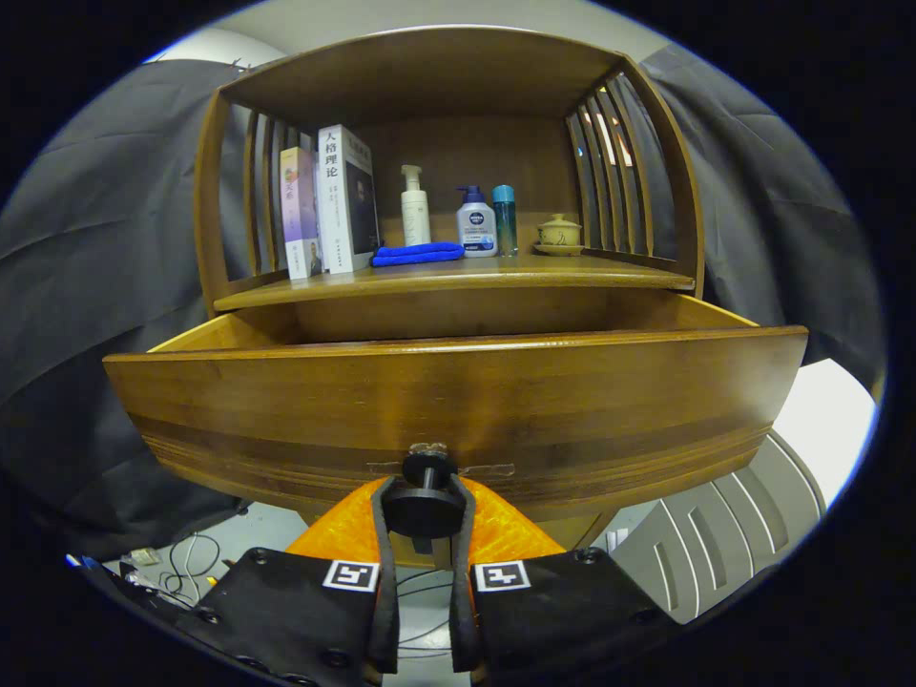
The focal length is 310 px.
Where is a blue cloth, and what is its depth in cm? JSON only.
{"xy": [428, 251], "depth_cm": 43.4}
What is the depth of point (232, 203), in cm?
67.2
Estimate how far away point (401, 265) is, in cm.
42.6
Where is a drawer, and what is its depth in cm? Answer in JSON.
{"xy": [598, 394], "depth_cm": 11.6}
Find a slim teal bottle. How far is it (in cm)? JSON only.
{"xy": [501, 194], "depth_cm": 43.7}
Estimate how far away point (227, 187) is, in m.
0.643
